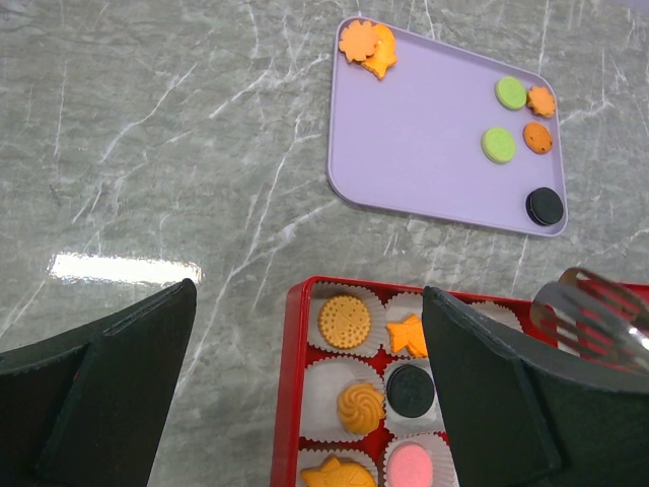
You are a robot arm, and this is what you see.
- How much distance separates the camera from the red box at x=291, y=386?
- ~30.1 centimeters
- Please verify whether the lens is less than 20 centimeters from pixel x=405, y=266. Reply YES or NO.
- NO
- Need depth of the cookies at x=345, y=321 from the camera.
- ~35.6 centimeters
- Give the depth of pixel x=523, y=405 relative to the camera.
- ~7.4 centimeters
